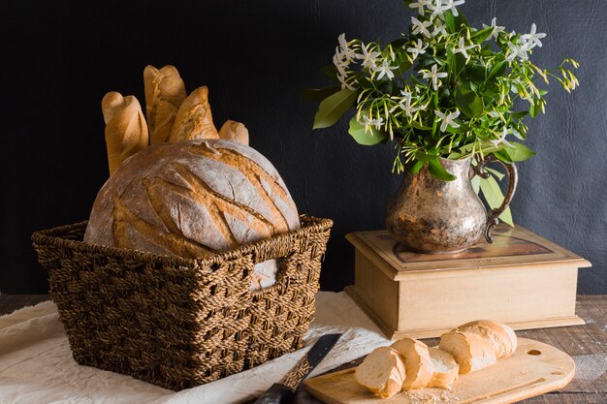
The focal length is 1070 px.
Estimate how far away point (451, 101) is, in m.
1.475
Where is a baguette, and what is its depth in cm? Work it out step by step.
Pixel: (123, 128)
Endpoints: (112, 173), (119, 93)
Size in the image = sqrt((119 - 112)**2 + (173 - 93)**2) = 80 px
Real size ~ 10.6 cm
Distance = focal length * real size / size in the image = 1070 * 10.6 / 80 = 141.8 cm
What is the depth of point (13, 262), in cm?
172.0
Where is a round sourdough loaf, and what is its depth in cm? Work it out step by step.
Pixel: (193, 202)
Endpoints: (94, 203), (292, 202)
Size in the image = sqrt((292 - 94)**2 + (203 - 202)**2) = 198 px
Real size ~ 24.4 cm
Distance = focal length * real size / size in the image = 1070 * 24.4 / 198 = 131.9 cm
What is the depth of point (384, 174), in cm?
171.2
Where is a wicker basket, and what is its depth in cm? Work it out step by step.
Pixel: (180, 303)
Endpoints: (58, 306), (314, 303)
Size in the image = sqrt((314 - 58)**2 + (306 - 303)**2) = 256 px
Real size ~ 31.5 cm
Distance = focal length * real size / size in the image = 1070 * 31.5 / 256 = 131.7 cm
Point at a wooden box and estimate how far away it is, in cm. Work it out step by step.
Pixel: (464, 283)
Endpoints: (346, 289), (575, 283)
Size in the image = sqrt((575 - 346)**2 + (289 - 283)**2) = 229 px
Real size ~ 32.1 cm
Distance = focal length * real size / size in the image = 1070 * 32.1 / 229 = 150.0 cm
